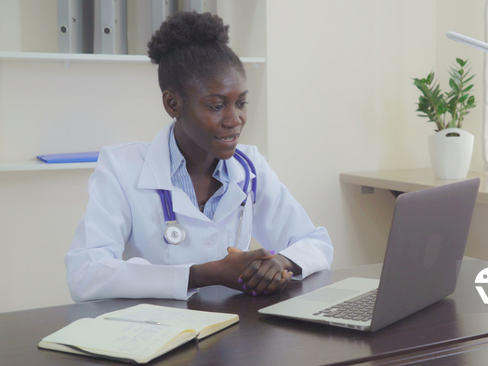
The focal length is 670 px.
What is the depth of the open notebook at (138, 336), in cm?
98.9
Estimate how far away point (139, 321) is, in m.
1.05
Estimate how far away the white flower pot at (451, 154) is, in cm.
273.6
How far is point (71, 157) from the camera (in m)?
2.39
